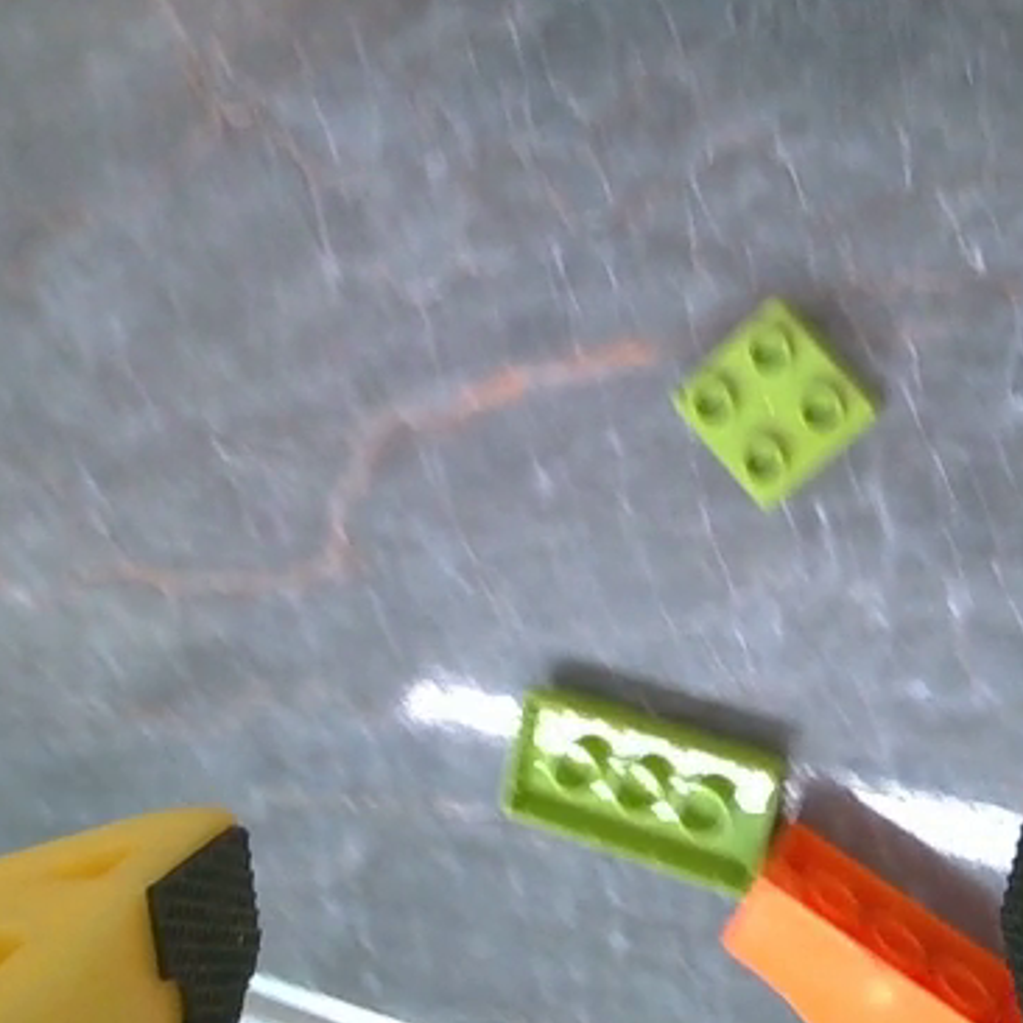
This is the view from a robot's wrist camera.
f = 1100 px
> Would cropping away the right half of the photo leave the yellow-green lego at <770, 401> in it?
no
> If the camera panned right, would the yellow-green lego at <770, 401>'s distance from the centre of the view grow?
no
